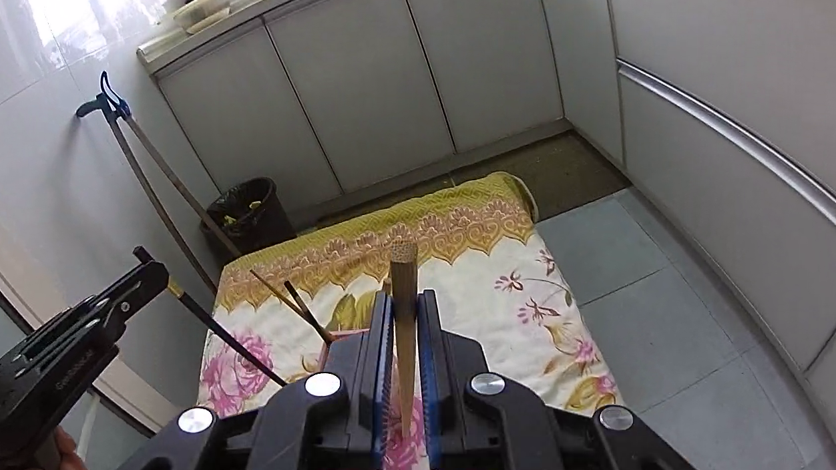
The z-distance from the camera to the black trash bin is 105.0 cm.
